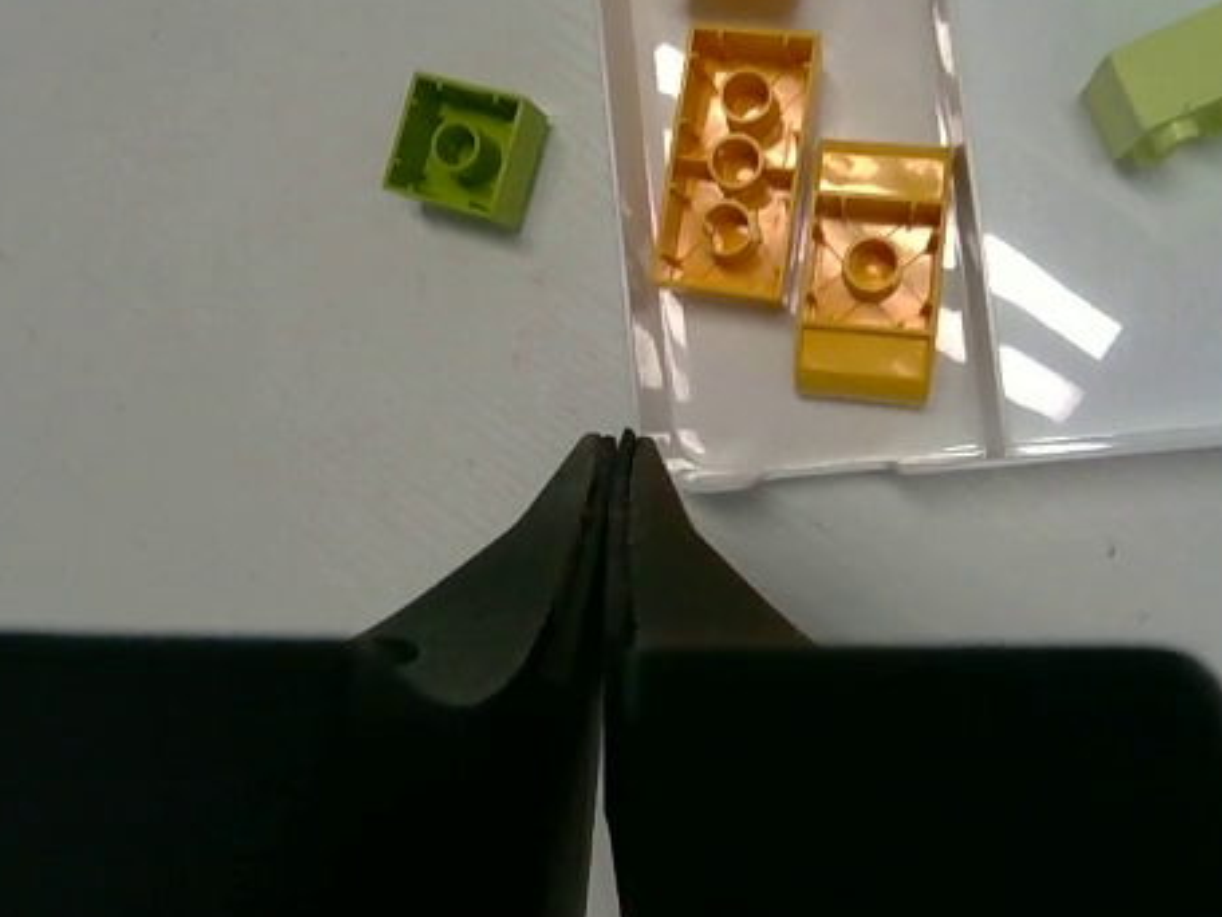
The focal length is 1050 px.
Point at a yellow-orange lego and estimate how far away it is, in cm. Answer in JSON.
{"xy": [749, 87], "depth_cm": 25.6}
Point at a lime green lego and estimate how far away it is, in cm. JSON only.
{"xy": [1188, 81], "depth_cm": 22.2}
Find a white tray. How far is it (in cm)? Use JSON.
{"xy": [1193, 301], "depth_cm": 24.9}
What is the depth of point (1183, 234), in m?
0.25
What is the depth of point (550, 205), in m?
0.28
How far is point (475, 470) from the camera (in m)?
0.28
